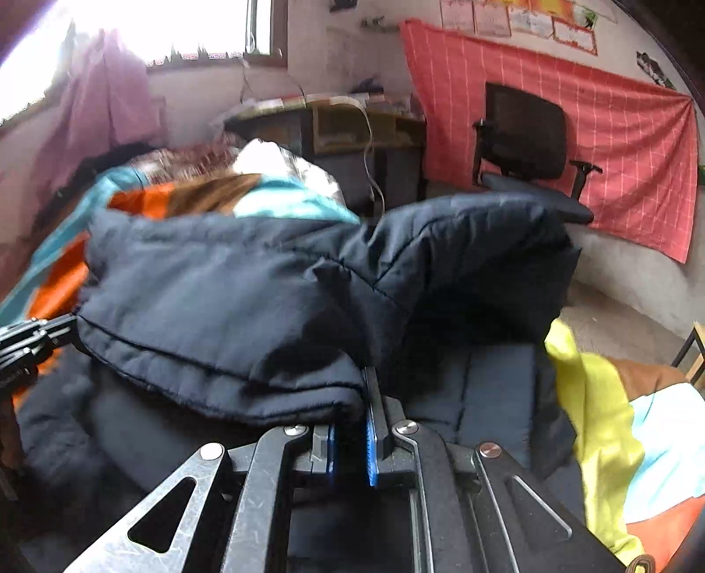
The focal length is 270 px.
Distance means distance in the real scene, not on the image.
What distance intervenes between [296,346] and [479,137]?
1.18 metres

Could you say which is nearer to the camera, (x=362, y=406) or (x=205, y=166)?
(x=362, y=406)

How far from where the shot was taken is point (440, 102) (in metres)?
1.08

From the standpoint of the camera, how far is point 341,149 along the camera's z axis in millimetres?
708

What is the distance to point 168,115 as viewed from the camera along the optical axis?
1.656 feet

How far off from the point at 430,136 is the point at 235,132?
1.08 meters

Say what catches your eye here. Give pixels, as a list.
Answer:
- jacket [247,299]
- yellow cloth [591,397]

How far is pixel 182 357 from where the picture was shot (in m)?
0.09

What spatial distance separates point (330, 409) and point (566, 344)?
12.30 inches

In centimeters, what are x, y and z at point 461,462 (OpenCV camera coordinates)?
(3.4, 4.7, 6.6)

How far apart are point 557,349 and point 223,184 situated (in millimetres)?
489

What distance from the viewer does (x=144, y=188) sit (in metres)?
0.36

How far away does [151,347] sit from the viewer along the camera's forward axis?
9.1cm

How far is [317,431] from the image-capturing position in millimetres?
79

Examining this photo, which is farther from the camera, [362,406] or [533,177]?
[533,177]

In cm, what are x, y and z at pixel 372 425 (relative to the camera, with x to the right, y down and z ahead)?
(0.7, 3.7, 7.8)

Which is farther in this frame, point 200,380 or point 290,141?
point 290,141

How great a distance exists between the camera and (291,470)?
6.4 cm
